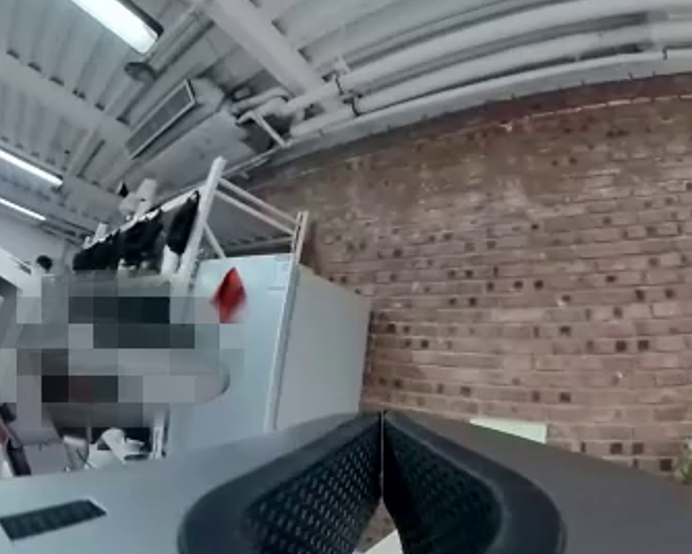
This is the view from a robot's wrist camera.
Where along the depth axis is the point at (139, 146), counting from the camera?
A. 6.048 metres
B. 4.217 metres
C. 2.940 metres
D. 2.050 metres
D

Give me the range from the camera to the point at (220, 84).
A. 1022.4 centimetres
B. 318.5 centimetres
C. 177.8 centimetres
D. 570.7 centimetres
C

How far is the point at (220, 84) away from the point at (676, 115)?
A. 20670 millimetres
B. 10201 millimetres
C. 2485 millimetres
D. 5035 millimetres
C

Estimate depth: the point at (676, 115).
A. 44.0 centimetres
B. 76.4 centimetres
B

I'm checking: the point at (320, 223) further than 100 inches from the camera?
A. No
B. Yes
A

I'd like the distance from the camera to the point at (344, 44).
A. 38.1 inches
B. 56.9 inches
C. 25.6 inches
B

